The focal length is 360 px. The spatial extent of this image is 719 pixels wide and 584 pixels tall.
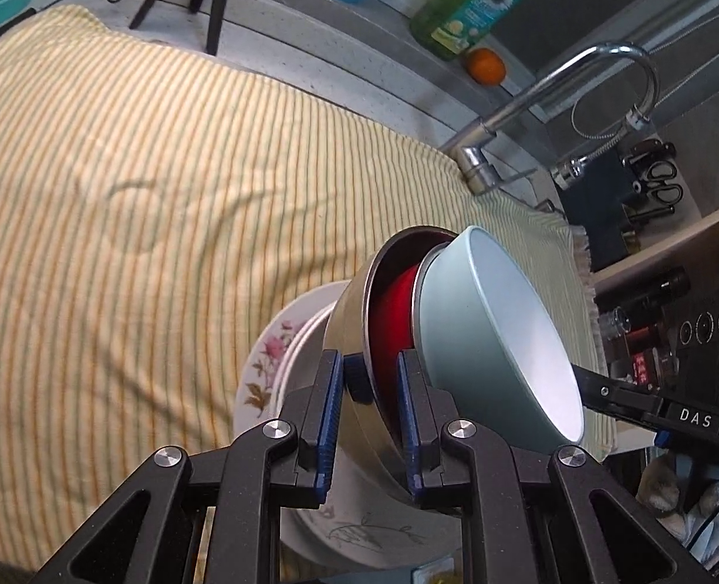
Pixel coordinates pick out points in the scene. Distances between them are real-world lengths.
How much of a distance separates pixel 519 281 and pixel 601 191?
618 millimetres

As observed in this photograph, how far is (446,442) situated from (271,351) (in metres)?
0.14

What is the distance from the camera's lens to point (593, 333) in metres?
0.54

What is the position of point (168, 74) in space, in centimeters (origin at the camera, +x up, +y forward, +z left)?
(18.5, 24.0, 17.0)

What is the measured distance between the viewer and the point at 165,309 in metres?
0.19

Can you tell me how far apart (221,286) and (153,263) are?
0.05m

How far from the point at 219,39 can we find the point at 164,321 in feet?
1.16

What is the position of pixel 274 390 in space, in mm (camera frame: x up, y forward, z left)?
(-50, 173, 42)

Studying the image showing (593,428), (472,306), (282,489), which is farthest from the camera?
(593,428)

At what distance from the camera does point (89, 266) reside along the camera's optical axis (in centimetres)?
17.1

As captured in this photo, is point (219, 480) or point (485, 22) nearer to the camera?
point (219, 480)

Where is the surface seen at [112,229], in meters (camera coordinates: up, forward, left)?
(0.036, 0.186, 0.156)

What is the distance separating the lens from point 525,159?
65.4 cm

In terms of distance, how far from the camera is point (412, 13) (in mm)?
461

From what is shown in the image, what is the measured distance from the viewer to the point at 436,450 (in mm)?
81

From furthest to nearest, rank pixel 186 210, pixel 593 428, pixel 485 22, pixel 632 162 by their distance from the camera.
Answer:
pixel 632 162
pixel 593 428
pixel 485 22
pixel 186 210

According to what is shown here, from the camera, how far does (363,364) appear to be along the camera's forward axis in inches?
4.69

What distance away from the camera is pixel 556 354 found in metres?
0.18

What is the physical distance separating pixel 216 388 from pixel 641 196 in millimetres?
772

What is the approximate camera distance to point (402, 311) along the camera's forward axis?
0.461 feet

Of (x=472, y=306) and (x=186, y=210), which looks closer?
(x=472, y=306)

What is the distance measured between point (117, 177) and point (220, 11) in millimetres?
227

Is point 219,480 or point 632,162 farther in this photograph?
point 632,162
